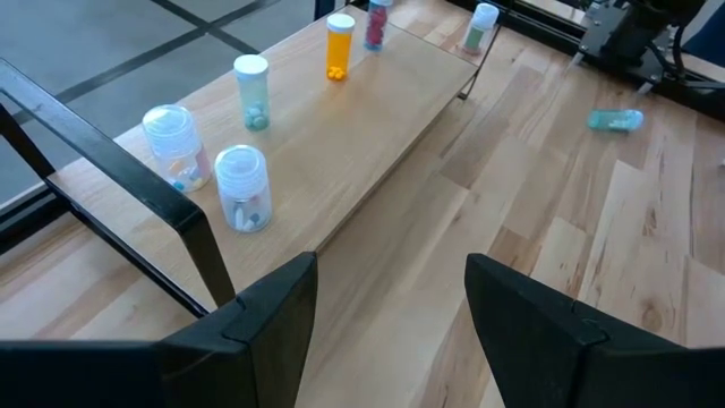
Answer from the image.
Can you tell how far point (597, 104) is from the camera? Reply in plain English. -> Seen from the camera, point (597, 104) lies at a depth of 51.9 centimeters.
depth from camera for point (629, 312)
Reply in plain English. -> Along the camera's viewing axis, point (629, 312) is 32.8 centimeters out.
Is it point (249, 256) or point (414, 66) that's closer to the camera? Reply in plain English. -> In this photo, of point (249, 256) and point (414, 66), the one closer to the camera is point (249, 256).
